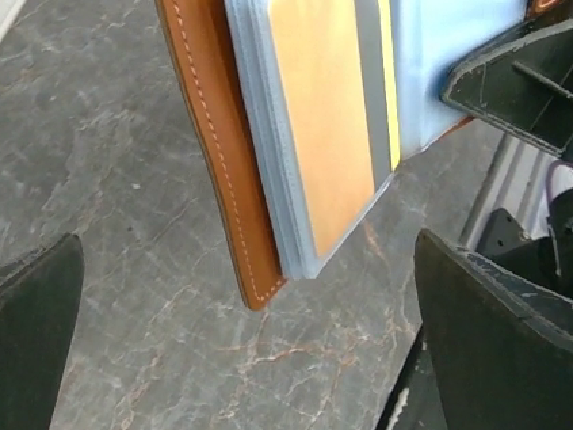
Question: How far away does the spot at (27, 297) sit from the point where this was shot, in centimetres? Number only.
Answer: 11.0

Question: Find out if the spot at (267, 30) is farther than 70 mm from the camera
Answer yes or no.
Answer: yes

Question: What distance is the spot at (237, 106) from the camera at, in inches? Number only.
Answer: 5.7

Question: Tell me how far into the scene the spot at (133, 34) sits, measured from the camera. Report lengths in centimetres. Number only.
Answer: 41.4

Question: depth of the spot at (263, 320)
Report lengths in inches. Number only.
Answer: 15.0

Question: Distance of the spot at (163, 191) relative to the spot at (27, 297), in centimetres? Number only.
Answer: 26.8

